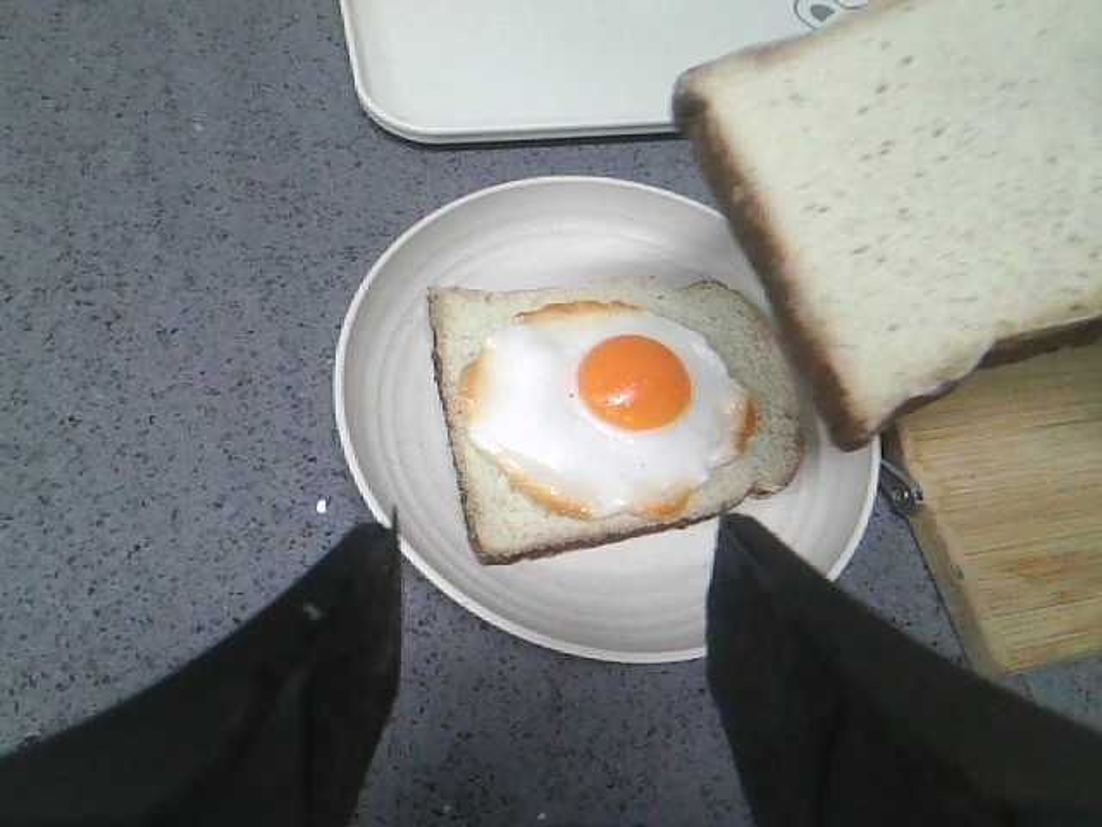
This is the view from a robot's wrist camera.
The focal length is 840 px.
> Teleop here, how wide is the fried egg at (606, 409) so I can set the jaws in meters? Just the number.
0.089
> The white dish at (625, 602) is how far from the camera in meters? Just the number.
0.285
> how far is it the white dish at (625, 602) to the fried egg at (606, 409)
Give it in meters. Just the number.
0.066
